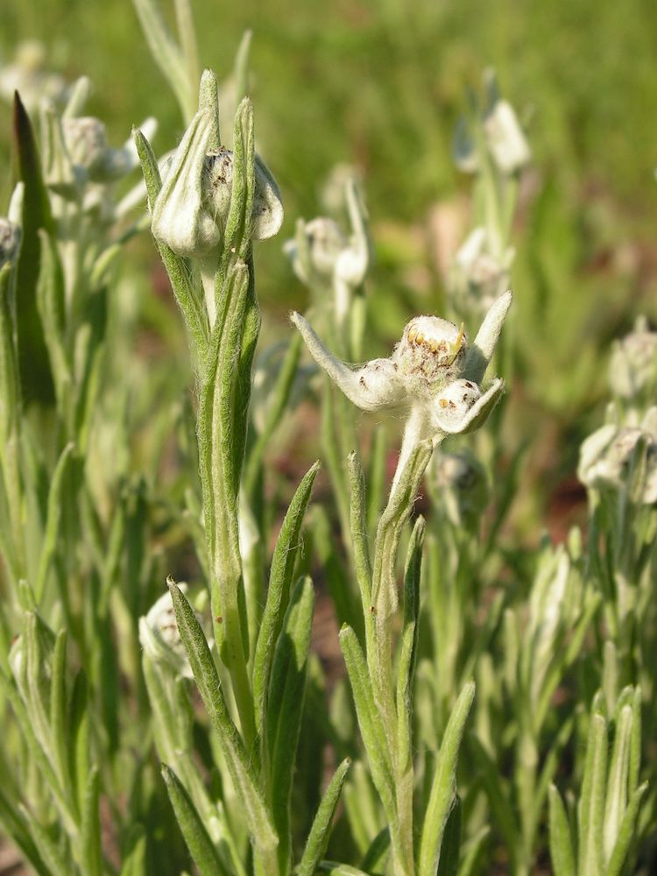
Given the narrow lance-shaped leaf at column 30, row 260 and the leontopodium leontopodioides specimen at column 424, row 376, the farther one from the lens is the narrow lance-shaped leaf.
The estimated depth of the closed bud cluster at column 208, row 194 from the camera is 7 inches.
The leontopodium leontopodioides specimen at column 424, row 376 lies at a distance from the narrow lance-shaped leaf at column 30, row 260 of about 4 inches.
